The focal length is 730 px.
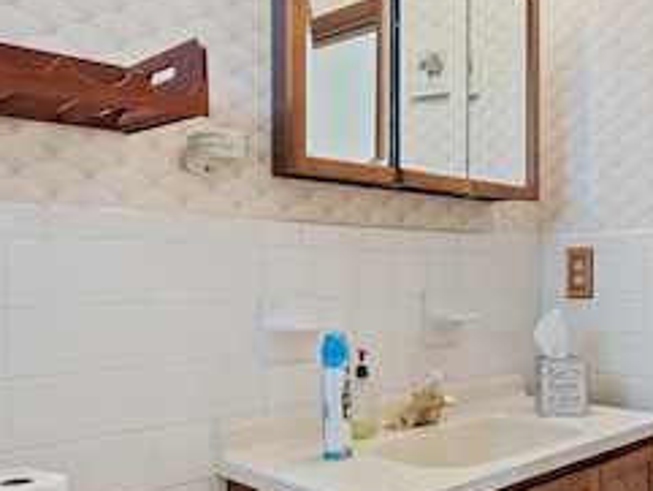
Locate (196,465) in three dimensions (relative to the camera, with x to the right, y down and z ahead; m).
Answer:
(-0.23, 0.43, 1.52)

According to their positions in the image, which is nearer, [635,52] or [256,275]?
[256,275]

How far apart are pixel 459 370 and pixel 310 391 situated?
0.47 m

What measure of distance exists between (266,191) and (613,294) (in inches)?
39.6

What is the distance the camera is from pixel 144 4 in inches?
59.1

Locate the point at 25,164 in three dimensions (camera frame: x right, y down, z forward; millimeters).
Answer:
(-475, -134, 1394)

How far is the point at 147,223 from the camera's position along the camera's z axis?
4.87 ft

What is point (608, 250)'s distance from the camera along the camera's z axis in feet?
6.42

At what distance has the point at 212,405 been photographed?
1.55 meters

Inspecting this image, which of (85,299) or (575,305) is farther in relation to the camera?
(575,305)

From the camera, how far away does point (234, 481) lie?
1.51 meters

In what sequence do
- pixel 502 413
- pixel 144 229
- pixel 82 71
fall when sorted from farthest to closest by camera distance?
pixel 502 413 → pixel 144 229 → pixel 82 71

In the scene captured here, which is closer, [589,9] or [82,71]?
[82,71]

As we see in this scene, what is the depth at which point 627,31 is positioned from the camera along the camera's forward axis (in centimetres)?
193

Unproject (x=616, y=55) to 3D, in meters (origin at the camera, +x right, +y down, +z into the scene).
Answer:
(0.83, -0.55, 1.96)

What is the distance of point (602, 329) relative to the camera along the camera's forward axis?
1965mm

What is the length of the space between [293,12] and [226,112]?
0.25 m

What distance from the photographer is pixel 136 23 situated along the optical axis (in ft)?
4.90

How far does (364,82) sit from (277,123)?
240 mm

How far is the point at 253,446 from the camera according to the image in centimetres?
157

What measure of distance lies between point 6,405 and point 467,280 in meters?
1.09

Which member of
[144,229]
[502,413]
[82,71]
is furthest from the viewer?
[502,413]

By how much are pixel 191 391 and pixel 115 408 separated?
0.14 m
